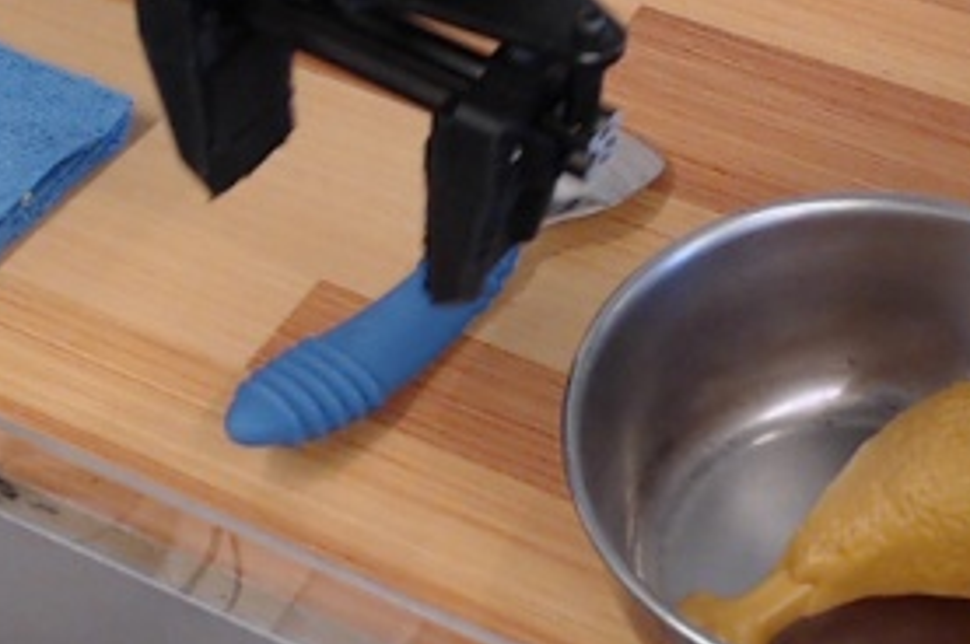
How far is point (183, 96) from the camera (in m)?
0.389
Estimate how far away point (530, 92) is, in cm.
35.3
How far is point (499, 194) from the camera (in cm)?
36.0
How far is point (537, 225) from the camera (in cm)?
39.3
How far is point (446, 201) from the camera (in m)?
0.366
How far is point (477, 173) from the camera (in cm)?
35.8
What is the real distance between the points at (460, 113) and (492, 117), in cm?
0.6
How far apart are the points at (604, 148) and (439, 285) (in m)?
0.042
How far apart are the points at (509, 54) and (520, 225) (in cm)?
4.8
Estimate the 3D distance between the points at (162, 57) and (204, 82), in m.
0.009
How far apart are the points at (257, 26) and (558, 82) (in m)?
0.059
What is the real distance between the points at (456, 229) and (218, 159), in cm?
6.0
